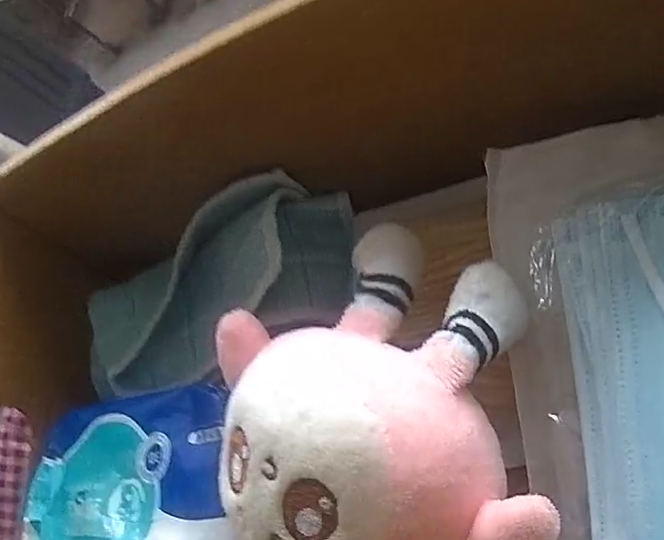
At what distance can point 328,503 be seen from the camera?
0.18 meters

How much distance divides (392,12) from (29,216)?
210 mm

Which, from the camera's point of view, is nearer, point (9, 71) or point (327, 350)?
point (327, 350)

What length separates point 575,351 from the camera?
0.21m

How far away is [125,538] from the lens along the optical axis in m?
0.27

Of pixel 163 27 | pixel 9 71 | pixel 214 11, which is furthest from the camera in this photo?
pixel 163 27

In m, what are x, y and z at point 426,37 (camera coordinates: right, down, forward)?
(0.028, -0.075, 0.228)

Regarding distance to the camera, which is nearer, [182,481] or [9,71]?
[182,481]

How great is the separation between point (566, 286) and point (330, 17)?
112mm

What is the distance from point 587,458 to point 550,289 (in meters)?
0.05

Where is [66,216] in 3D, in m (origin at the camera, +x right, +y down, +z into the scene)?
(-0.127, -0.029, 0.340)

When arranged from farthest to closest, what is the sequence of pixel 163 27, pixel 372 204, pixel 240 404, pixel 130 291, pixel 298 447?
1. pixel 163 27
2. pixel 130 291
3. pixel 372 204
4. pixel 240 404
5. pixel 298 447

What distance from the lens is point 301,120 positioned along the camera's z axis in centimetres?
26.9

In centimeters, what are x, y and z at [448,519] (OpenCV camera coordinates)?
(3.0, 6.4, 18.2)

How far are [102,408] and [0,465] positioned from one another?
63mm

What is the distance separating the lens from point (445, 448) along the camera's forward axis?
18.5cm

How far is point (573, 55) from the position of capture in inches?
8.68

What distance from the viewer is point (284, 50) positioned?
9.54 inches

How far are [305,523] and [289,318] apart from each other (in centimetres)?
10.9

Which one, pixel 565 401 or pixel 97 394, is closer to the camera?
pixel 565 401

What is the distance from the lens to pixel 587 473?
192 millimetres

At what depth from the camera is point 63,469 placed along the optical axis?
314mm

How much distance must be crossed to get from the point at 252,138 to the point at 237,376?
0.09 metres
